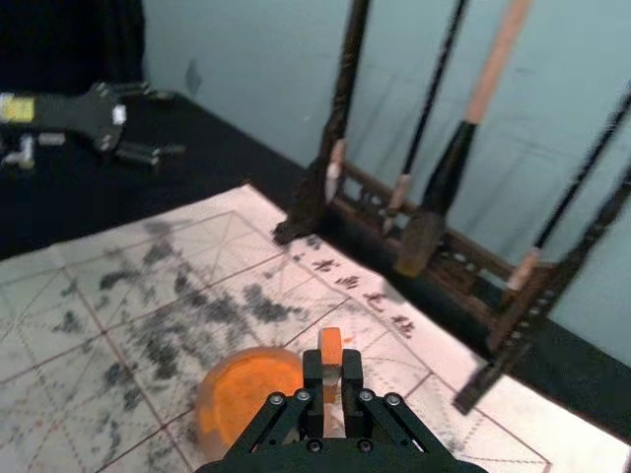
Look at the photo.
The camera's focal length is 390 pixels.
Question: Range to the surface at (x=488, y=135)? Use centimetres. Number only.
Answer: 40.2

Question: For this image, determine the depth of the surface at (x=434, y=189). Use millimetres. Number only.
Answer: 300

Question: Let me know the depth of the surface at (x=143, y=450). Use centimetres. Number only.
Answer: 25.2

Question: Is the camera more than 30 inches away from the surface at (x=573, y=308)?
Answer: Nope.

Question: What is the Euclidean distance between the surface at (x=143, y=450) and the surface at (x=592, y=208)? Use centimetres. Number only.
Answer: 41.6

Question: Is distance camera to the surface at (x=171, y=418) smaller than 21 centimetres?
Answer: Nope.

